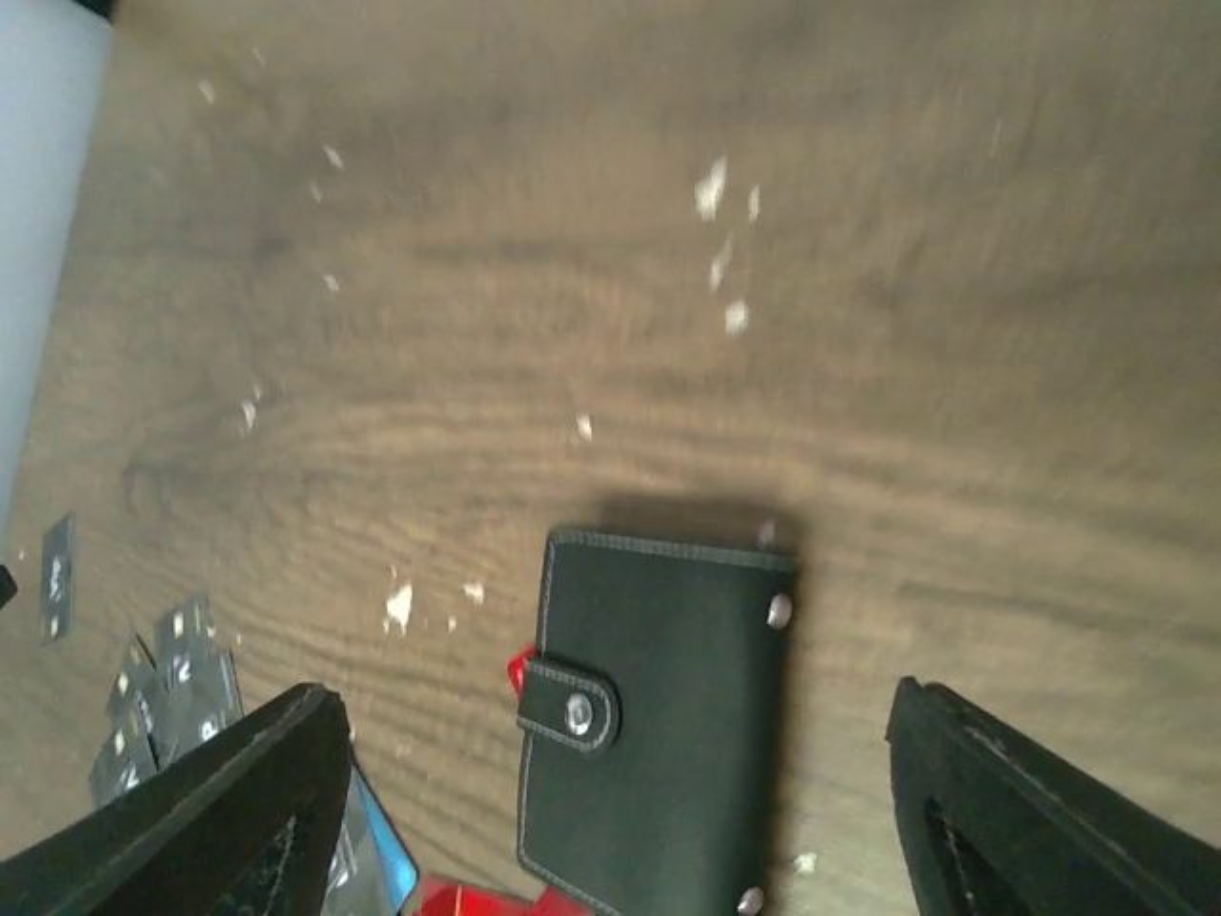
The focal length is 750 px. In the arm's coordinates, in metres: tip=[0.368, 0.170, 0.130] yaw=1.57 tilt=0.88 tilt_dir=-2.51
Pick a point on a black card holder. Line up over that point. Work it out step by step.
Black card holder: pixel (655, 676)
Going straight down, the gripper lands at: (883, 681)
Offset right in the image: about -0.054 m
Offset up in the image: about 0.000 m
Image right, in the arm's axes = (cos(yaw), sin(yaw)) = (cos(1.57), sin(1.57)) = (0.001, 1.000)
Image up, in the arm's axes = (-sin(yaw), cos(yaw)) = (-1.000, 0.001)
Move = offset right * image right + offset up * image up = -0.054 * (0.001, 1.000) + 0.000 * (-1.000, 0.001) = (0.000, -0.054) m
New position = tip + move = (0.368, 0.170) + (0.000, -0.054) = (0.368, 0.116) m
Length of the move = sqrt(0.000^2 + (-0.054)^2) = 0.054 m
Lined up already (within 0.02 m)? 0.054 >= 0.02, so no
